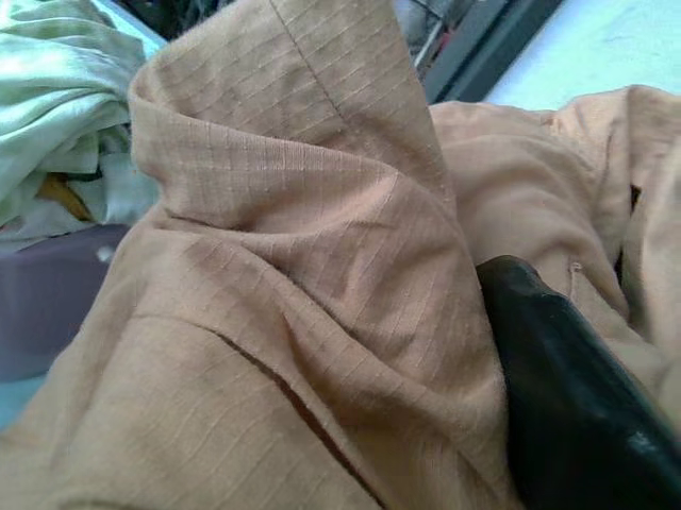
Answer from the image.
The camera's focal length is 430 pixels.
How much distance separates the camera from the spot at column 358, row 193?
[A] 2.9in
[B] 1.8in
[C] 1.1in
[A]
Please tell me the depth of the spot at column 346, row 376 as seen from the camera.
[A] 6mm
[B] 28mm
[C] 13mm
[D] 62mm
[D]
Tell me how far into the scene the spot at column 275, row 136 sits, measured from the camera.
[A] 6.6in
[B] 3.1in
[B]
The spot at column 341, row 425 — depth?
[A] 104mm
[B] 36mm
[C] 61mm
[C]
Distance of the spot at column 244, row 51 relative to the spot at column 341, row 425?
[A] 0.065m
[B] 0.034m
[A]
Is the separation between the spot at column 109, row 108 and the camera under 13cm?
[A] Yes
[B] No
[B]
